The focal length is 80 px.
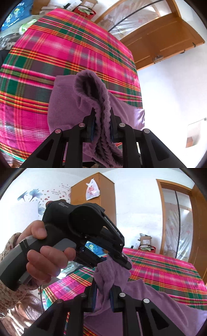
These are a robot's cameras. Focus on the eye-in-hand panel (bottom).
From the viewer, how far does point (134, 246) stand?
139.2 centimetres

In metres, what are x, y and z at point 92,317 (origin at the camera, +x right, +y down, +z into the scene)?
(-0.028, 0.171, 0.181)

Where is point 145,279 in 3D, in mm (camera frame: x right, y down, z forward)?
(202, 103, 327)

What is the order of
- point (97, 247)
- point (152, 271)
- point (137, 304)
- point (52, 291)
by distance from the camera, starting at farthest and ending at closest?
point (97, 247) > point (152, 271) > point (52, 291) > point (137, 304)

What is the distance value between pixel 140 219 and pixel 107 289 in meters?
1.594

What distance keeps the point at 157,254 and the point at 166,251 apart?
119.1 cm

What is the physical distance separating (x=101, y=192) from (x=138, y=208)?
0.764m

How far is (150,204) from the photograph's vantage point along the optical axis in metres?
1.021

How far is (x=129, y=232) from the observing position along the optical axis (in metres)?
1.525

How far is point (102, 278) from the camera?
10.8 centimetres

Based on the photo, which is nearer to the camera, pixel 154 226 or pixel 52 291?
pixel 52 291

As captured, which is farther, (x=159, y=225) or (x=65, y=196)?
(x=65, y=196)

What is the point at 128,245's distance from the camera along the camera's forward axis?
5.401ft

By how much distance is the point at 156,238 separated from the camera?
120.7cm

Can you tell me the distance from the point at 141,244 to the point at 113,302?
144.7cm

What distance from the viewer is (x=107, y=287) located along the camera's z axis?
98 mm

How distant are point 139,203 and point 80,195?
1223 mm

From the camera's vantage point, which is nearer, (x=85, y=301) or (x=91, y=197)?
(x=85, y=301)

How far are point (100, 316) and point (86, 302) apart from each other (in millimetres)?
166

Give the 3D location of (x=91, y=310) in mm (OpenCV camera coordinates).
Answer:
(-11, 51, 64)

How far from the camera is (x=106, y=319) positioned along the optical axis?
17.1 cm

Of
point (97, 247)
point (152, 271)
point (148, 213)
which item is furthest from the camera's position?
point (148, 213)

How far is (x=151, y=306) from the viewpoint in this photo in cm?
5.5
